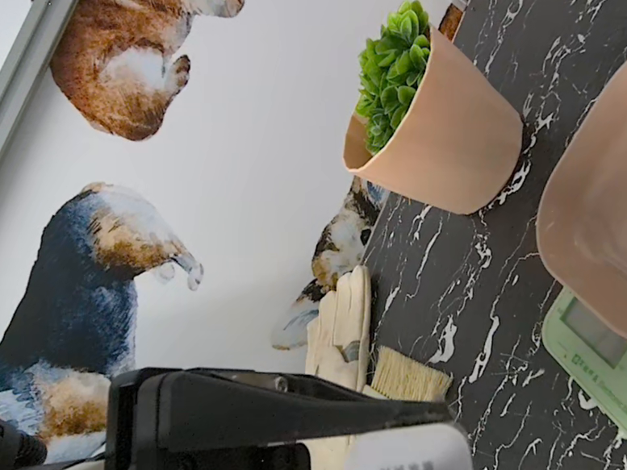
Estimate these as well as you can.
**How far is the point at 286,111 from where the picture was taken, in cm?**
71.8 cm

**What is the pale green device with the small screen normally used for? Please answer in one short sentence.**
It is normally used for weighing things, such as ingredients.

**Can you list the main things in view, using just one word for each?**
Plant, pot, gloves, brush, bowl, scale, table, wall, gripper

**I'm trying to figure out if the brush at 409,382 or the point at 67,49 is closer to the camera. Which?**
the brush at 409,382

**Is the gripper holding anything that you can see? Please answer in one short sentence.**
No, nothing can be seen held in the gripper.

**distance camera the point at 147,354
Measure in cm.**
70.7 cm

